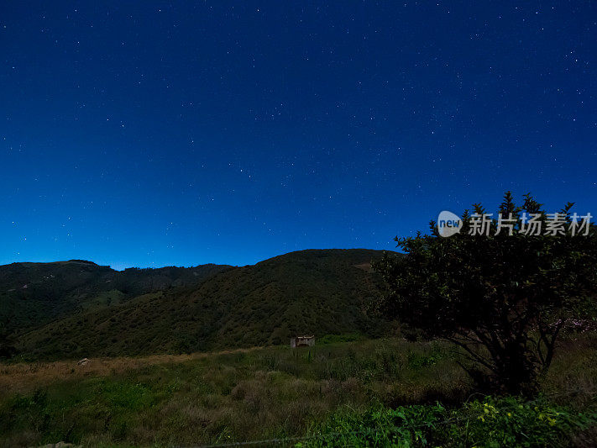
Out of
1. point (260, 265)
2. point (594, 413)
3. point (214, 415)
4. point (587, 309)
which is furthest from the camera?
point (260, 265)

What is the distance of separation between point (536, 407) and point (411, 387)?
5955mm

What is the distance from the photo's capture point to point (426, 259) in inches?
266

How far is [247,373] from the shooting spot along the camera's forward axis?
43.7 ft

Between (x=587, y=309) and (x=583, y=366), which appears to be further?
(x=583, y=366)

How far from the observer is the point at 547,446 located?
364cm

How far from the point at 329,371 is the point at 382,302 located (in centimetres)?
689

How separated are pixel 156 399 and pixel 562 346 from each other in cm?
1642

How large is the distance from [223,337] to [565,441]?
47.5m

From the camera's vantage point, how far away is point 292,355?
18.7 m

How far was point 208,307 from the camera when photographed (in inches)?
2350

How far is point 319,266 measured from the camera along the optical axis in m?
73.3

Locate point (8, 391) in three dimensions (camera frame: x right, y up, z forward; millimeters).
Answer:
(-11678, -6815, 9947)

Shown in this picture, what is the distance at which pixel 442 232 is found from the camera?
6.93m

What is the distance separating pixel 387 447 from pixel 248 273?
70924 millimetres

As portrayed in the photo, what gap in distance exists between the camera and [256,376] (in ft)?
41.1

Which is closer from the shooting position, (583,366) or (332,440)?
(332,440)

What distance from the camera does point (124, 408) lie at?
858cm

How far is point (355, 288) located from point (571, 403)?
5712 centimetres

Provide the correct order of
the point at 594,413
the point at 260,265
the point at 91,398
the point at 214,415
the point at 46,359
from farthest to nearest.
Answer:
1. the point at 260,265
2. the point at 46,359
3. the point at 91,398
4. the point at 214,415
5. the point at 594,413

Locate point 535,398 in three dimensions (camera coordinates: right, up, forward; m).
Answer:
(4.77, -3.58, 5.47)

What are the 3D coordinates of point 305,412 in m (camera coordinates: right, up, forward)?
(0.17, -5.41, 7.38)

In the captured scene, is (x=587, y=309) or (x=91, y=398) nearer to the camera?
(x=587, y=309)
